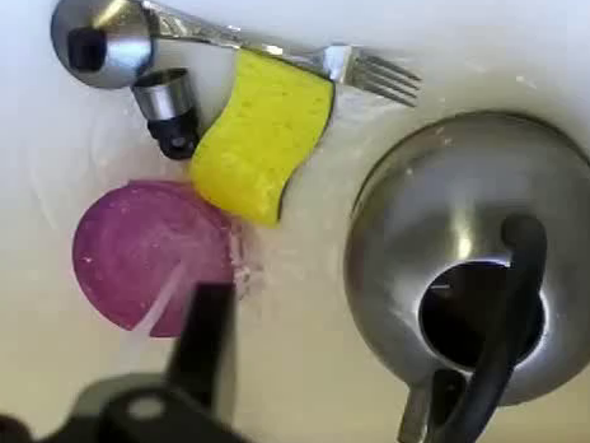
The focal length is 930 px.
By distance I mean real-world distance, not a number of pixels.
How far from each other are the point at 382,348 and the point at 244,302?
0.480ft

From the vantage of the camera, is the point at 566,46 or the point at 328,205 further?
the point at 328,205

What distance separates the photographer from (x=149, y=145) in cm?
69.1

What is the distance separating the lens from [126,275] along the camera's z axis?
0.683m

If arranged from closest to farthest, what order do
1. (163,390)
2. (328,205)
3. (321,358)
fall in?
(163,390) → (328,205) → (321,358)

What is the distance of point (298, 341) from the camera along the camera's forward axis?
0.731 metres

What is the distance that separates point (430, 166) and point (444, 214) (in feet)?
0.124

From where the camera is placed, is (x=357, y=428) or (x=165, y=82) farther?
(x=357, y=428)

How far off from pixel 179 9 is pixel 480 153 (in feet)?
0.760

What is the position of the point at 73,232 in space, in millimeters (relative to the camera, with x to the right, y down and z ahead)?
(-173, 9, 731)

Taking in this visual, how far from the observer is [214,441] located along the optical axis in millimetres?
108

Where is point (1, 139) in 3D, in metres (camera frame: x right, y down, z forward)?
(-0.222, -0.062, 0.711)

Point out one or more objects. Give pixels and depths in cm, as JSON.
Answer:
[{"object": "grey kettle", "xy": [487, 256], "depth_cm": 54.9}, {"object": "yellow sponge", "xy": [262, 135], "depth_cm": 65.5}, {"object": "fork", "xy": [366, 70], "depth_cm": 63.5}]

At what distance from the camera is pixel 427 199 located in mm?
584

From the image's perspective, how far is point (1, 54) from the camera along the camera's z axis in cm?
68.4

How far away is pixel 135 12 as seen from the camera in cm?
64.7

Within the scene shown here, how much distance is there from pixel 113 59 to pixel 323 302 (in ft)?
0.780

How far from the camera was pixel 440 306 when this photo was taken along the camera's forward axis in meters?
0.565
